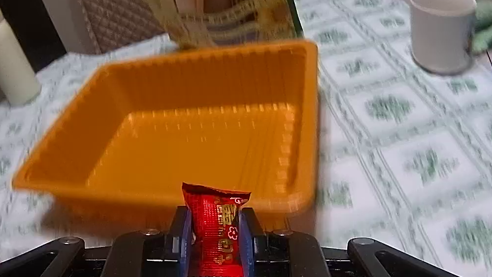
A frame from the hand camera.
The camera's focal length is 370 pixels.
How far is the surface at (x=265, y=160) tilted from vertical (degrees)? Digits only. 89
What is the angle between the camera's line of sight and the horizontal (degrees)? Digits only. 41
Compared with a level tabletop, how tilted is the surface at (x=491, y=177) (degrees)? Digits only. 0
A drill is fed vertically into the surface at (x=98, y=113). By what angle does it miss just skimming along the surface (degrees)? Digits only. 15
